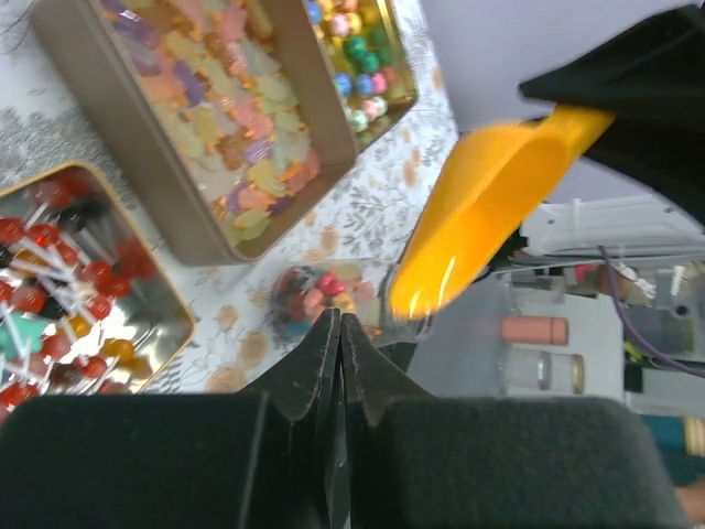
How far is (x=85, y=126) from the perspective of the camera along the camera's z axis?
0.256 metres

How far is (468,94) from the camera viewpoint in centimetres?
78.3

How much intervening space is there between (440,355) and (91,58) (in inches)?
23.50

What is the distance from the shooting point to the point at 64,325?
0.232m

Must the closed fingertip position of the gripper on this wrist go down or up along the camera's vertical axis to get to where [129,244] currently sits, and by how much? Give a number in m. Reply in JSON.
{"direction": "up", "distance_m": 0.032}

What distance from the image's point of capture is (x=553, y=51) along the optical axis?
688mm

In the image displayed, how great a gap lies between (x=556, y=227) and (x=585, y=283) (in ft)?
4.328

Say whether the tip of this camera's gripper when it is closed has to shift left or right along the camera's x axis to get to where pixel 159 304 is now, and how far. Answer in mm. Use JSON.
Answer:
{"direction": "left", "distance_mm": 113}

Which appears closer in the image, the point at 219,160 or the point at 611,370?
the point at 219,160

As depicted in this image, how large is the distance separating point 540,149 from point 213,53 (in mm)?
253

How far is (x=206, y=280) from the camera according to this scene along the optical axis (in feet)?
1.066

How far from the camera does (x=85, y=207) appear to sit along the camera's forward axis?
24.4 centimetres

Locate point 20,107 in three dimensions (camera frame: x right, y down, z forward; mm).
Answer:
(-174, -86, 229)

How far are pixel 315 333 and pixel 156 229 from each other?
0.216 metres

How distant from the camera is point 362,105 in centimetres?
49.2

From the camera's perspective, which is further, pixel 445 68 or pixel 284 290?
pixel 445 68

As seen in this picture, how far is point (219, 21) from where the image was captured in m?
0.331

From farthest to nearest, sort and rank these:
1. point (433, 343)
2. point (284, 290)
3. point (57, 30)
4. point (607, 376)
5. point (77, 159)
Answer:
point (607, 376), point (433, 343), point (284, 290), point (77, 159), point (57, 30)

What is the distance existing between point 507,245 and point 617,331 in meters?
2.518

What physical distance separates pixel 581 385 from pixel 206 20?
0.928 meters

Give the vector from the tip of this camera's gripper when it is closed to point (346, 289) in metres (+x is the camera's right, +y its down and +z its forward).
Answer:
(0.004, -0.001, 0.198)

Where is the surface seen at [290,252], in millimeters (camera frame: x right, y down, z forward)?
(-50, -14, 403)

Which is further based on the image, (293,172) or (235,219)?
(293,172)

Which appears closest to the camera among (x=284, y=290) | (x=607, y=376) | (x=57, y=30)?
(x=57, y=30)

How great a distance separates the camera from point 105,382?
0.251 metres

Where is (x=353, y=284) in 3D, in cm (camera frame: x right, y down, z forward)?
(0.7, 1.3, 34.6)

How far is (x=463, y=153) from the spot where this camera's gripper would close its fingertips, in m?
0.099
